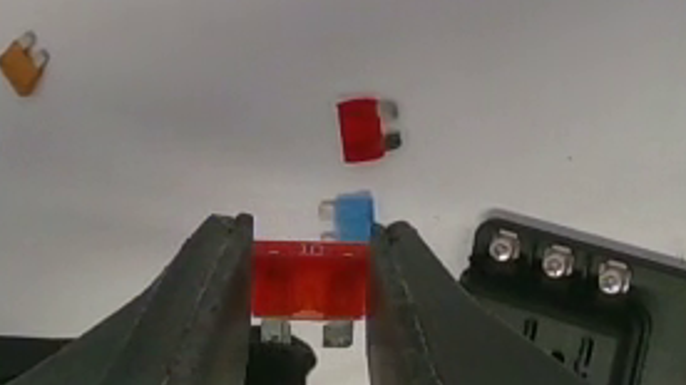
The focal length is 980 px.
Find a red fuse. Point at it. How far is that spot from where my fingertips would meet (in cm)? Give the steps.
Where the fingertips would meet: at (290, 241), depth: about 14.9 cm
Red fuse: at (366, 122), depth: about 29.4 cm
Forward = object depth - fingertip depth = 29.4 - 14.9 = 14.5 cm
Right of the fingertips: about 1.7 cm
Down from the fingertips: about -1.8 cm
Total distance = sqrt(forward^2 + right^2 + down^2) = sqrt(14.5^2 + 1.7^2 + (-1.8)^2) = 14.7 cm
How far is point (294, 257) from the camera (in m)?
0.150
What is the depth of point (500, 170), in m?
0.275
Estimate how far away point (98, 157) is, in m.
0.356
